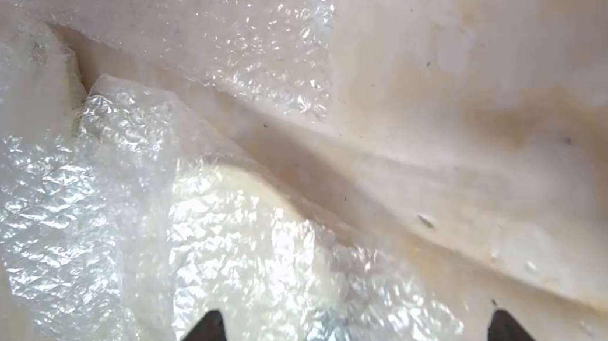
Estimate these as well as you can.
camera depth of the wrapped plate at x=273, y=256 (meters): 0.16
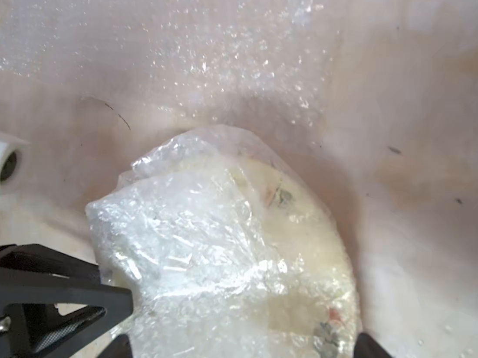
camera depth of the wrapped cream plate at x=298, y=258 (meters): 0.14
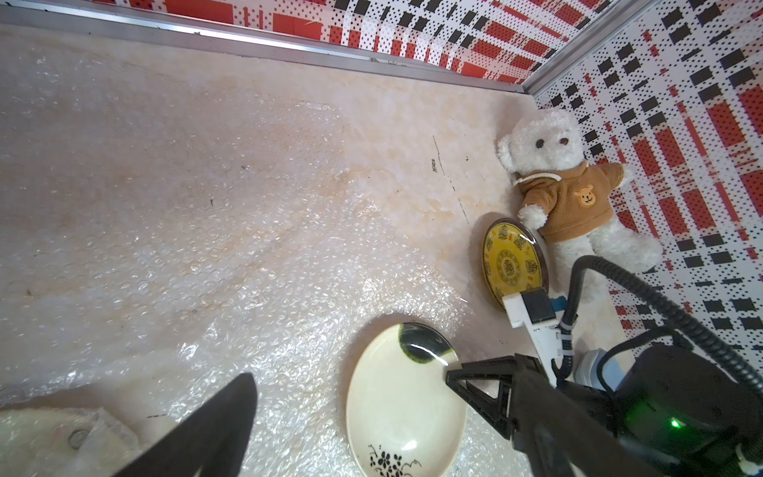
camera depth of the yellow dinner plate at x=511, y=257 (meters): 0.44
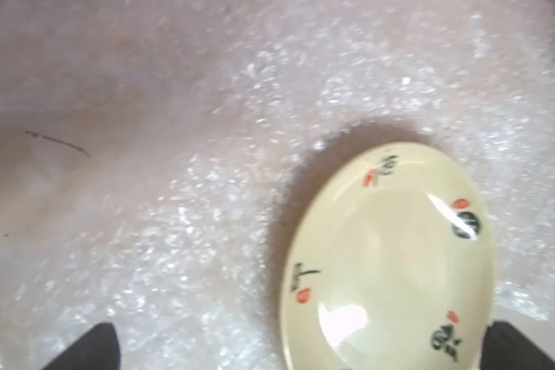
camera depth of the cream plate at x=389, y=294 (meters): 0.22
